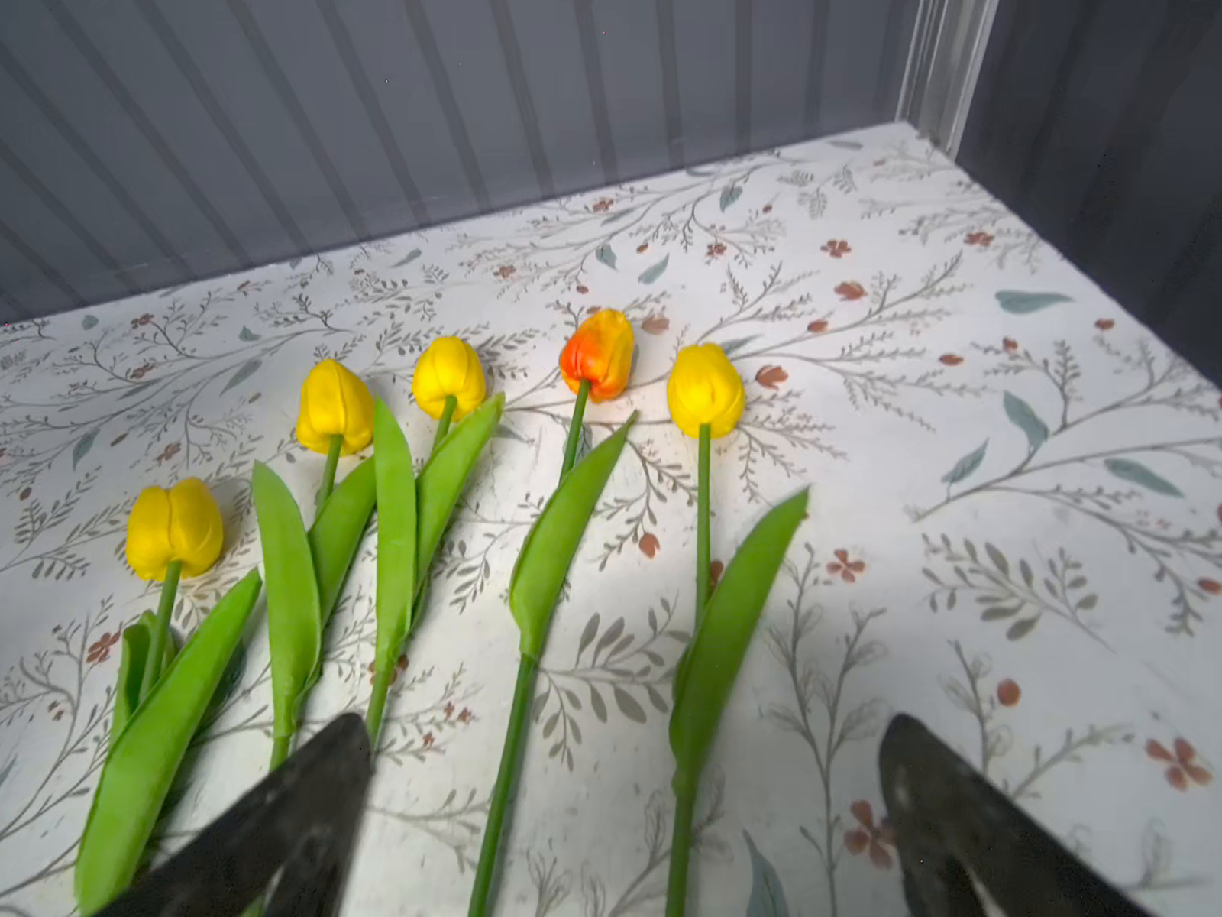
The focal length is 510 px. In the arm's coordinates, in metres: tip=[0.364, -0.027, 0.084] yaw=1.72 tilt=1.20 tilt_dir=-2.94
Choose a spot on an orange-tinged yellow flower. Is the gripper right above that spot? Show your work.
Orange-tinged yellow flower: at (599, 348)
Spot straight below the gripper: (669, 816)
Gap right in the picture: about -0.021 m
Gap up in the picture: about 0.159 m
Picture right, in the arm's axes = (cos(yaw), sin(yaw)) = (cos(1.72), sin(1.72)) = (-0.149, 0.989)
Picture up, in the arm's axes = (-sin(yaw), cos(yaw)) = (-0.989, -0.149)
Move = gap right * picture right + gap up * picture up = -0.021 * (-0.149, 0.989) + 0.159 * (-0.989, -0.149) = (-0.154, -0.044) m
New position = tip + move = (0.364, -0.027) + (-0.154, -0.044) = (0.210, -0.071) m
Distance to move = sqrt((-0.154)^2 + (-0.044)^2) = 0.160 m
Lined up (within 0.02 m)? 0.160 >= 0.02, so no
